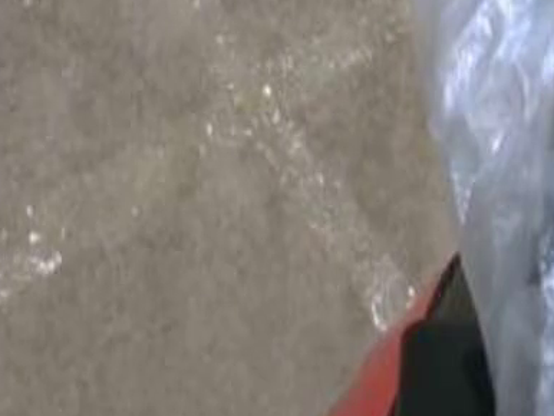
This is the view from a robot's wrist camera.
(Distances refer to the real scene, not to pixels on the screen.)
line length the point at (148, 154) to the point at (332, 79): 6 in.
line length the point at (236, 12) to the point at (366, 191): 6 in.
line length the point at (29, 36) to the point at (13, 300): 6 in.
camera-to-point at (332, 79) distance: 24 in.
